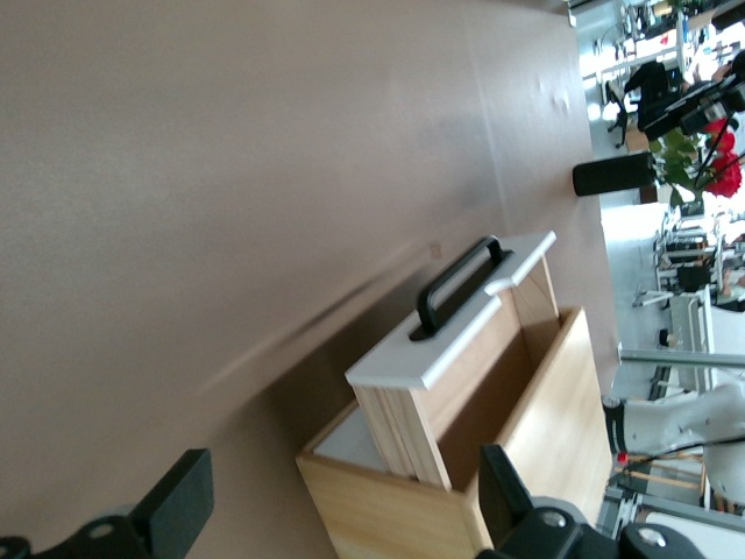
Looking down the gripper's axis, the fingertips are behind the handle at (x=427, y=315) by 9.3 inches.
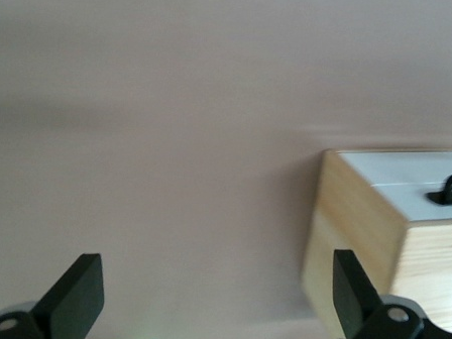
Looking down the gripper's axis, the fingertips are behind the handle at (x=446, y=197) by 11.5 inches.
